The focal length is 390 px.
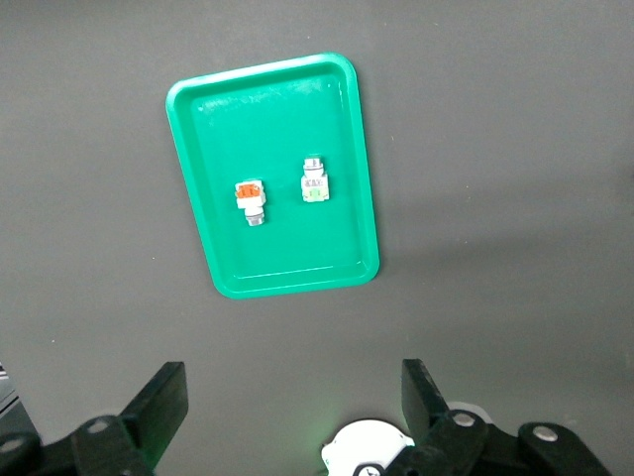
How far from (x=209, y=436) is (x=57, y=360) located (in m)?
0.323

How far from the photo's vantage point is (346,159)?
559 millimetres

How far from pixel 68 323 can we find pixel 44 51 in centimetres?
44.9

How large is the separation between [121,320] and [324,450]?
44.8cm

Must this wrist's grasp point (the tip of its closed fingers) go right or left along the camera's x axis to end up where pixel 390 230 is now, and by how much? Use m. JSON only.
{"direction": "right", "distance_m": 0.119}

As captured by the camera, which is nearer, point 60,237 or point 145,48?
point 145,48

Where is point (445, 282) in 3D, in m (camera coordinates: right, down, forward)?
(0.200, 0.064, 0.612)

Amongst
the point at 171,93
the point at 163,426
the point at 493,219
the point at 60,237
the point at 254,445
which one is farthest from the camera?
the point at 254,445

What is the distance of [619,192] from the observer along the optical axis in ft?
1.795

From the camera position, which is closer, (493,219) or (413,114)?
(413,114)

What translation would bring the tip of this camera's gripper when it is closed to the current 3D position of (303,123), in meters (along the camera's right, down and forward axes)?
(-0.013, -0.232, 0.383)

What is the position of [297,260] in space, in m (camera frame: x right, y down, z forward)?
(-0.036, 0.029, 0.618)

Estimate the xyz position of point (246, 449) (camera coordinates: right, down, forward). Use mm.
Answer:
(-148, 414, 762)

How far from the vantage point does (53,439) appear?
78.9 cm

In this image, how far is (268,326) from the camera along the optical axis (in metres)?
0.663

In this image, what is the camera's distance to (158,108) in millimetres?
554

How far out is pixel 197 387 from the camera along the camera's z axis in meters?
0.718

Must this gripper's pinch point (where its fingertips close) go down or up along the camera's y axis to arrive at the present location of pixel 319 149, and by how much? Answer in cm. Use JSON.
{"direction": "up", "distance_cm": 19.7}

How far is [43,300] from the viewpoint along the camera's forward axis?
678 mm

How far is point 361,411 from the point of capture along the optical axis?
710 millimetres

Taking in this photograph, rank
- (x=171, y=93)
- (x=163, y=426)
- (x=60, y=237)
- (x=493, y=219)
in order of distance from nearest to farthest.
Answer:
(x=163, y=426)
(x=171, y=93)
(x=493, y=219)
(x=60, y=237)

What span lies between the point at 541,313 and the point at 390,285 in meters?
0.250

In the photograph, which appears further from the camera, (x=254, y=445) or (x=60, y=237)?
(x=254, y=445)

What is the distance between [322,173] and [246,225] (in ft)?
0.492

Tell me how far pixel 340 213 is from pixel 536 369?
0.435 meters

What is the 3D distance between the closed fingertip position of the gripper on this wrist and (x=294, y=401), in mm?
597

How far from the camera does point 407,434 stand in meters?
0.719
